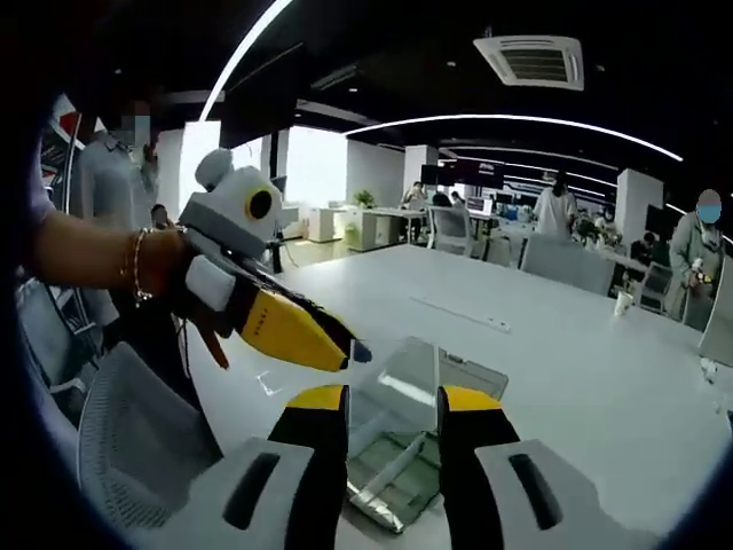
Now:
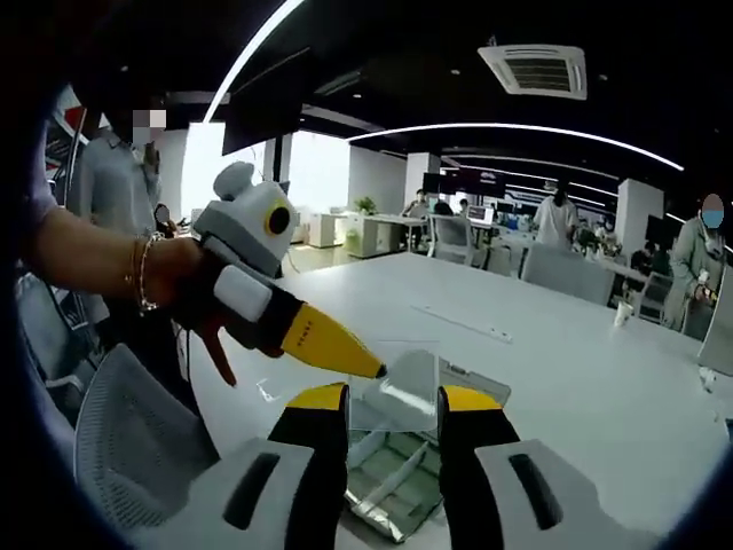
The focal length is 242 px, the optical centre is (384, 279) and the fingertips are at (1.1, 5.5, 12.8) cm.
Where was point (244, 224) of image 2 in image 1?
[225, 211]
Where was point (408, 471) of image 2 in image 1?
[406, 461]
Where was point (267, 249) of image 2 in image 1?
[250, 234]
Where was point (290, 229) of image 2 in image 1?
[273, 215]
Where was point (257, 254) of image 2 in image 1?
[239, 241]
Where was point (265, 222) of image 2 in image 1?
[245, 207]
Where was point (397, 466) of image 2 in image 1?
[395, 456]
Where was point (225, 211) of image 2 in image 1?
[207, 201]
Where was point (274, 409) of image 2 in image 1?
[275, 404]
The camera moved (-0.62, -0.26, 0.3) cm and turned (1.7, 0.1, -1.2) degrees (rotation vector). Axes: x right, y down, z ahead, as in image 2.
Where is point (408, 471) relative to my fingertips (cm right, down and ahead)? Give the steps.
Same point in image 1: (406, 461)
Lens distortion: too large to triangulate
Depth by eye: about 20.0 cm
Right of the camera: about 2.5 cm
Down from the camera: about 20.9 cm
Offset = (right, down, depth) - fingertips = (2.5, 20.9, 20.0) - (1.1, 5.5, 12.8) = (1.4, 15.4, 7.2) cm
If I closed now, would that point be between the fingertips? no
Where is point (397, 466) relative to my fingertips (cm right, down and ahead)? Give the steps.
Same point in image 1: (395, 456)
Lens distortion: too large to triangulate
Depth by eye: about 22.1 cm
Right of the camera: about 1.5 cm
Down from the camera: about 22.1 cm
Offset = (right, down, depth) - fingertips = (1.5, 22.1, 22.1) - (1.1, 5.5, 12.8) = (0.4, 16.6, 9.3) cm
If I closed now, would that point be between the fingertips? no
